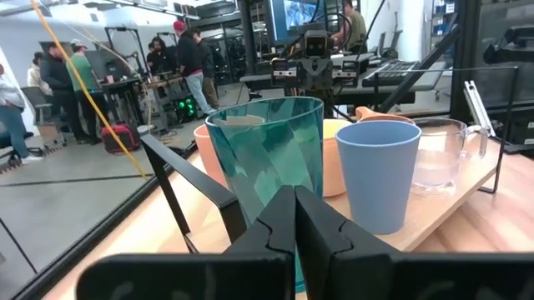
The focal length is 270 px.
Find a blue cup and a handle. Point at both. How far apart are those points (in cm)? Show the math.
Blue cup: pixel (379, 180), depth ≈ 25.4 cm
Handle: pixel (476, 129), depth ≈ 32.2 cm
Gap in the image plane ≈ 15.5 cm
Depth gap = 32.2 - 25.4 = 6.8 cm
Straight-line distance = √(gap in the image plane² + depth gap²) = √(15.5² + 6.8²) = 16.9 cm
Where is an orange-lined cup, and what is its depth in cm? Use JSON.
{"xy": [335, 188], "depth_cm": 36.0}
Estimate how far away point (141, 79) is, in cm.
429.4
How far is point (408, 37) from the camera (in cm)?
361.2
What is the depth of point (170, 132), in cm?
447.5
